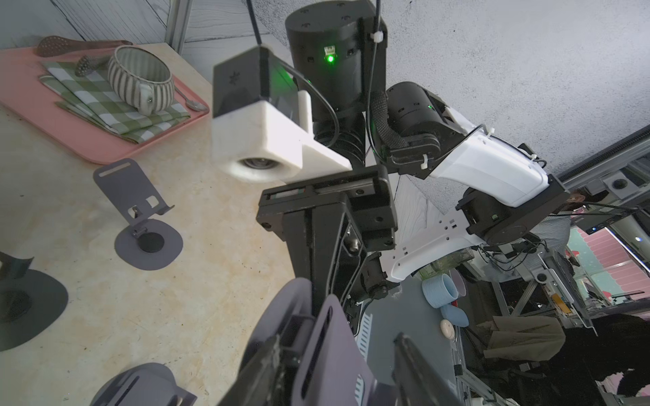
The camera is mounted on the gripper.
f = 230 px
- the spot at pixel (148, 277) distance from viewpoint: 34.9cm
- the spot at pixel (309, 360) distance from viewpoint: 9.0cm
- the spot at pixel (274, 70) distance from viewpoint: 8.4cm
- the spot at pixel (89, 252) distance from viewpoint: 32.1cm
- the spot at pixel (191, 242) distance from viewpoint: 41.3cm
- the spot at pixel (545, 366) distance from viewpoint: 164.9cm
